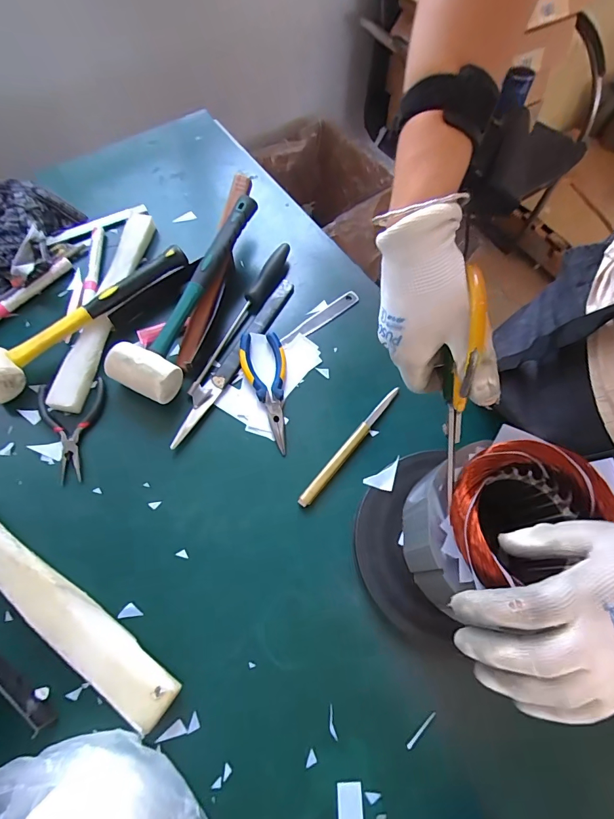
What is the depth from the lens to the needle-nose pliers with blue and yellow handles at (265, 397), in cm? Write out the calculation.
Edge pixels: (278, 337), (278, 448)
Actual size parallel to the image plane ≈ 13.4 cm
Size in pixels = 448 - 337 = 111 px
Focal length ≈ 390 px
Depth = focal length × actual size / size in pixels = 390 × 13.4 / 111 = 47.1 cm
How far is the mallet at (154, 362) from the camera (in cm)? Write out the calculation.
Edge pixels: (243, 196), (142, 396)
Actual size parallel to the image plane ≈ 28.0 cm
Size in pixels = √((243 - 142)² + (396 - 196)²) = 224 px
Depth = focal length × actual size / size in pixels = 390 × 28.0 / 224 = 48.8 cm
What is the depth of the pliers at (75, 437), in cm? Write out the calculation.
Edge pixels: (100, 378), (62, 484)
Actual size parallel to the image plane ≈ 12.9 cm
Size in pixels = √((100 - 62)² + (484 - 378)²) = 113 px
Depth = focal length × actual size / size in pixels = 390 × 12.9 / 113 = 44.5 cm
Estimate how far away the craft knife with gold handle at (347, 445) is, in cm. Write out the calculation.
Edge pixels: (398, 388), (300, 506)
Actual size parallel to the image plane ≈ 17.7 cm
Size in pixels = √((398 - 300)² + (506 - 388)²) = 153 px
Depth = focal length × actual size / size in pixels = 390 × 17.7 / 153 = 45.1 cm
